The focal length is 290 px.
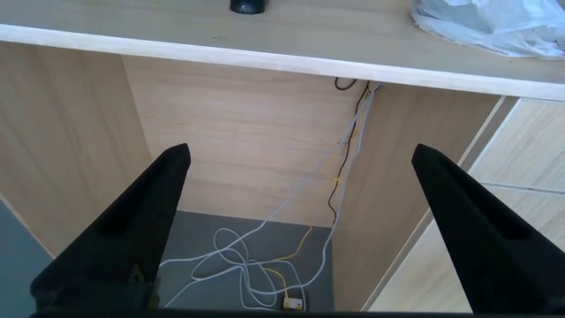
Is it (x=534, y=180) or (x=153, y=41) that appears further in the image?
(x=534, y=180)

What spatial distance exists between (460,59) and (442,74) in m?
0.06

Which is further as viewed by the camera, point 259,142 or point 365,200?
point 259,142

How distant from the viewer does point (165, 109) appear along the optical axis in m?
0.91

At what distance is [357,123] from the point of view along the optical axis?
89.7 cm

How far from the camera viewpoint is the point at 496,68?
314mm

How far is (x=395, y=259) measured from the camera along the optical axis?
575 mm

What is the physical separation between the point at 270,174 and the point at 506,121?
31.82 inches

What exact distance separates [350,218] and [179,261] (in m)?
0.67

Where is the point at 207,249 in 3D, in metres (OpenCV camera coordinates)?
(-0.302, 0.333, 1.150)

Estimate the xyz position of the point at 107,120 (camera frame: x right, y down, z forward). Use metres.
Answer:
(-0.481, -0.122, 0.785)

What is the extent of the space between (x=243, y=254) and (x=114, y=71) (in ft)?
2.52

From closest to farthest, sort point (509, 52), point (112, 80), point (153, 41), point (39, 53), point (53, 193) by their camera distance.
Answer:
point (153, 41), point (509, 52), point (39, 53), point (53, 193), point (112, 80)

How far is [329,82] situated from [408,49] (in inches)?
19.80

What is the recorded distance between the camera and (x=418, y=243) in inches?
19.84

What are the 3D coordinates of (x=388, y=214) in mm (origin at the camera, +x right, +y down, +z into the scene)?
(226, 106, 632)

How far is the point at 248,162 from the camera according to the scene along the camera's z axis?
1.04 m

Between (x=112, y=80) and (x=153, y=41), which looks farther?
(x=112, y=80)

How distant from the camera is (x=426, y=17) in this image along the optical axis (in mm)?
396

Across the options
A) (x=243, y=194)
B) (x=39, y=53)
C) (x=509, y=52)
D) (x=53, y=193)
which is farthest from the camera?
(x=243, y=194)

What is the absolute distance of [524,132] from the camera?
33.8cm

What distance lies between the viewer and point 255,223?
123.6 cm

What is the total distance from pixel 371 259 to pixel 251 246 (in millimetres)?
580
